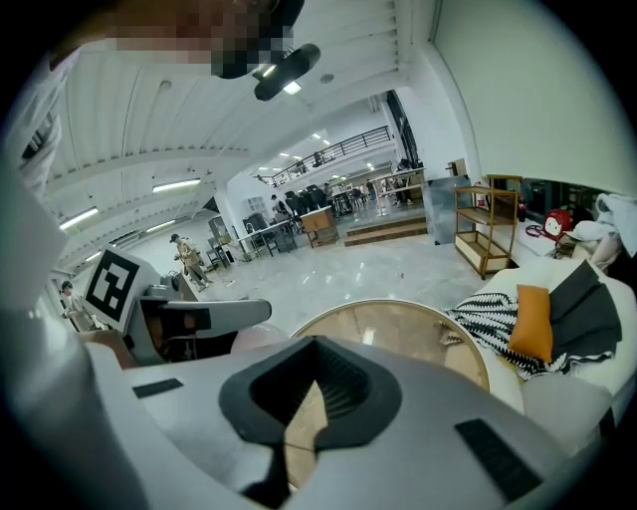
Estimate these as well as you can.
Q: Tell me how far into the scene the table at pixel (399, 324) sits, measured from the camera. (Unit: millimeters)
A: 482
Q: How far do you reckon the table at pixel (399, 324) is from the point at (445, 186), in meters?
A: 1.699
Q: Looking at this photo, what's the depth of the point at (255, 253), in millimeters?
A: 4531
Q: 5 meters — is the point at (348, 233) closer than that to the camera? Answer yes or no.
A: yes
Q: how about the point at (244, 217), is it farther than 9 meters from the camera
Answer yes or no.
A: no
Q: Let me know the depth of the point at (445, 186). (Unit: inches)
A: 49.9
